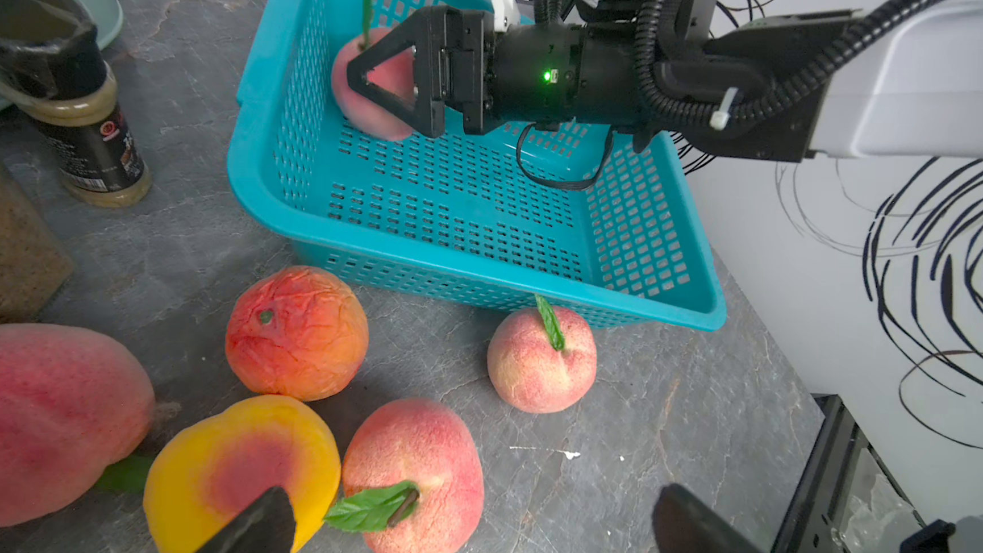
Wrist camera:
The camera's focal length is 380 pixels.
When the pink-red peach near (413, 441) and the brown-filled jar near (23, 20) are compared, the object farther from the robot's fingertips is the brown-filled jar.
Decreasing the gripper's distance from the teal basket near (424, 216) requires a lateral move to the left.
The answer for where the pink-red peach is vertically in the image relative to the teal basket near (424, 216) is down.
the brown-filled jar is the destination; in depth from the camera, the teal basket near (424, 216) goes closer
